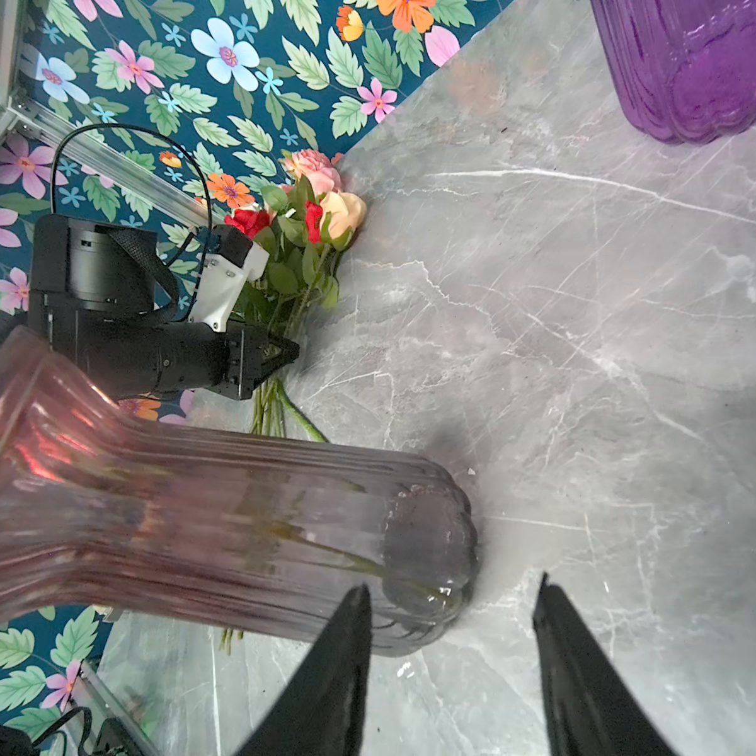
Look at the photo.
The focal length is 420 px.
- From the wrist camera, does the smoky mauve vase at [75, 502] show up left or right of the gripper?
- Left!
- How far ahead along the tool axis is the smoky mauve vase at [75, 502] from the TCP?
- Something like 0.034 meters.
